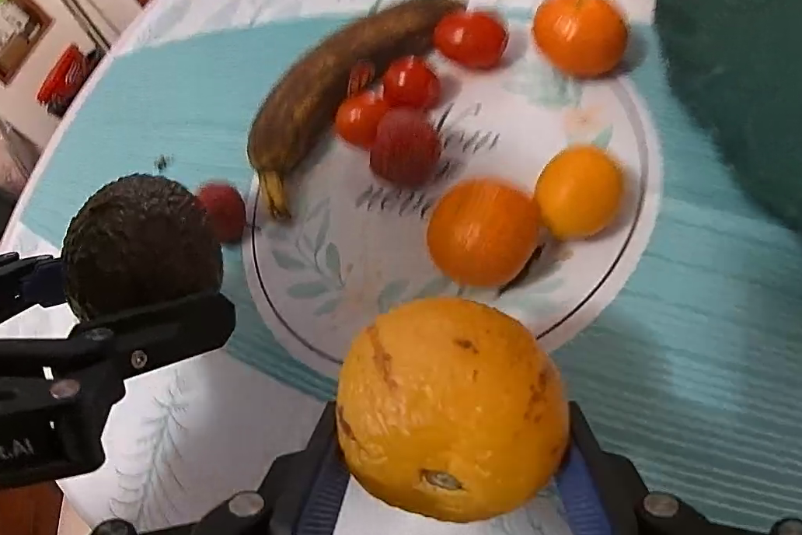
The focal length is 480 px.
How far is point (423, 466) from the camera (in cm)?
8.3
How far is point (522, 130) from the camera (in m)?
0.203
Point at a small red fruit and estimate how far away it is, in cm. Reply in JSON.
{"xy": [404, 155], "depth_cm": 18.6}
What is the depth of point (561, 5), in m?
0.181
